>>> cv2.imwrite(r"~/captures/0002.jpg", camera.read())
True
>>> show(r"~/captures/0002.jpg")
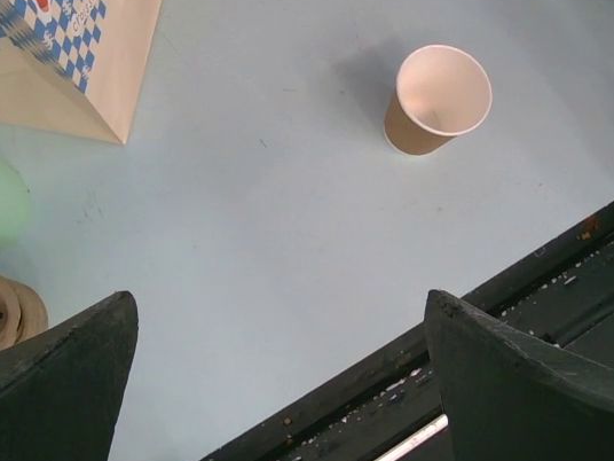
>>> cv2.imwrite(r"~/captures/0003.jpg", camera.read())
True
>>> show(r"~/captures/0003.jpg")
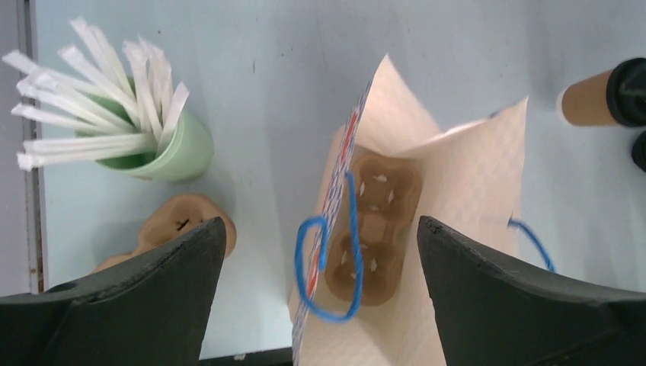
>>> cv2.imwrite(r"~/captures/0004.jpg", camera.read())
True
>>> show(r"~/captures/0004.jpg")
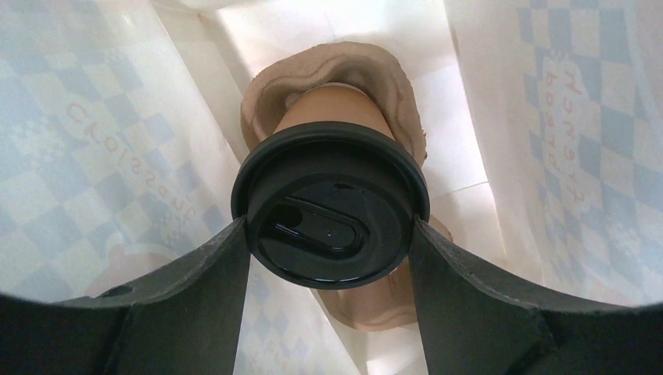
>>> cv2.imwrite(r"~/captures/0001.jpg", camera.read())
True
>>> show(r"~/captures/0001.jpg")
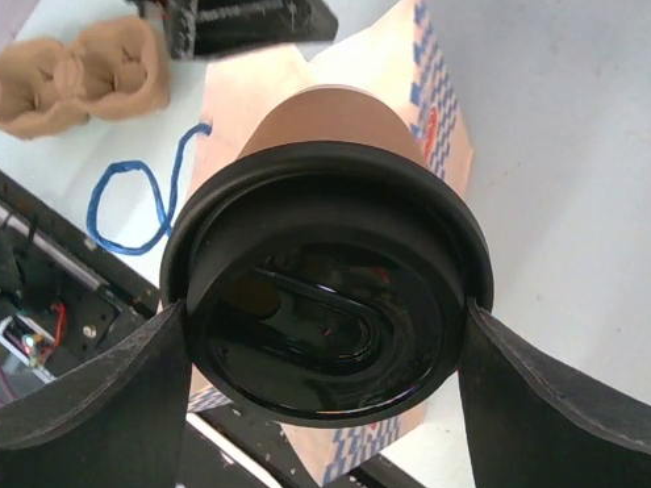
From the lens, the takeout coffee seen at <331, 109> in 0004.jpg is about 16 cm away.
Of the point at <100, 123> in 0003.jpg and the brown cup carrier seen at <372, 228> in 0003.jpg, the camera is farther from the brown cup carrier seen at <372, 228> in 0003.jpg.
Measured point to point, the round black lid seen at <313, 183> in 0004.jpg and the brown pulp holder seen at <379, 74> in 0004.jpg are 14 cm apart.
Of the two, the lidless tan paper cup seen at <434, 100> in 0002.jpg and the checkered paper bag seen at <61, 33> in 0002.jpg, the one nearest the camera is the checkered paper bag.
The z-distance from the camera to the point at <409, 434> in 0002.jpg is 46 cm.
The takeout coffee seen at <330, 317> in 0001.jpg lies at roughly 14 cm from the camera.
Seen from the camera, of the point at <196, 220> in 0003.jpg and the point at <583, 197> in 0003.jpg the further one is the point at <583, 197> in 0003.jpg.
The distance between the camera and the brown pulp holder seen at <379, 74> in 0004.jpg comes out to 23 cm.
